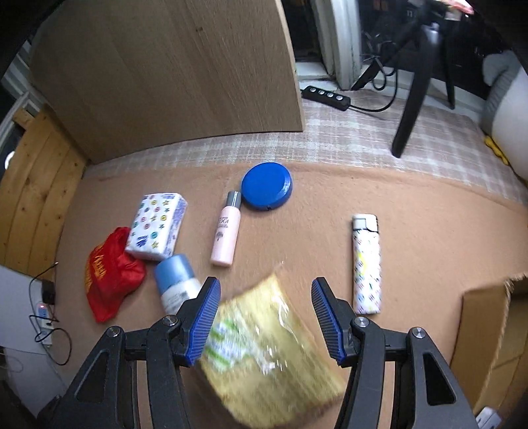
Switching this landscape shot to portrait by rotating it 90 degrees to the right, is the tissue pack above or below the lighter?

Above

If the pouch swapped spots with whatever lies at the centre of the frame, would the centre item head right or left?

Left

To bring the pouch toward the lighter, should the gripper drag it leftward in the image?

No

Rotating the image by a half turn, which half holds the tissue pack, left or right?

Right

